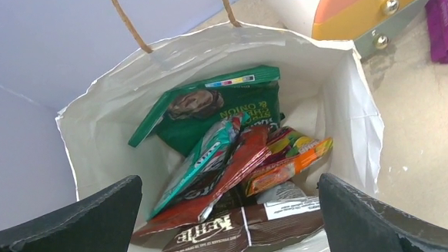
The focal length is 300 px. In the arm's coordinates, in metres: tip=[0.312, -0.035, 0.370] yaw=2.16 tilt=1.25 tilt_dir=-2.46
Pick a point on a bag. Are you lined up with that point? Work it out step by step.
Bag: at (114, 99)
Going straight down, the gripper lands at: (275, 216)
Error right in the image ≈ -0.142 m
Error up in the image ≈ 0.104 m
Image right, in the arm's axes = (cos(yaw), sin(yaw)) = (cos(2.16), sin(2.16)) = (-0.556, 0.831)
Image up, in the arm's axes = (-sin(yaw), cos(yaw)) = (-0.831, -0.556)
Move = error right × image right + error up × image up = -0.142 × (-0.556, 0.831) + 0.104 × (-0.831, -0.556) = (-0.007, -0.176) m
New position = tip + move = (0.312, -0.035) + (-0.007, -0.176) = (0.305, -0.211) m
Distance to move = √((-0.007)² + (-0.176)²) = 0.176 m
Lined up (within 0.02 m)? 0.176 ≥ 0.02, so no
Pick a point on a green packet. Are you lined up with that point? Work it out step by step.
Green packet: at (188, 109)
Going straight down, the gripper lands at: (275, 216)
Error right in the image ≈ -0.117 m
Error up in the image ≈ 0.144 m
Image right, in the arm's axes = (cos(yaw), sin(yaw)) = (cos(2.16), sin(2.16)) = (-0.556, 0.831)
Image up, in the arm's axes = (-sin(yaw), cos(yaw)) = (-0.831, -0.556)
Move = error right × image right + error up × image up = -0.117 × (-0.556, 0.831) + 0.144 × (-0.831, -0.556) = (-0.055, -0.177) m
New position = tip + move = (0.312, -0.035) + (-0.055, -0.177) = (0.257, -0.212) m
Distance to move = √((-0.055)² + (-0.177)²) = 0.185 m
Lined up (within 0.02 m)? 0.185 ≥ 0.02, so no
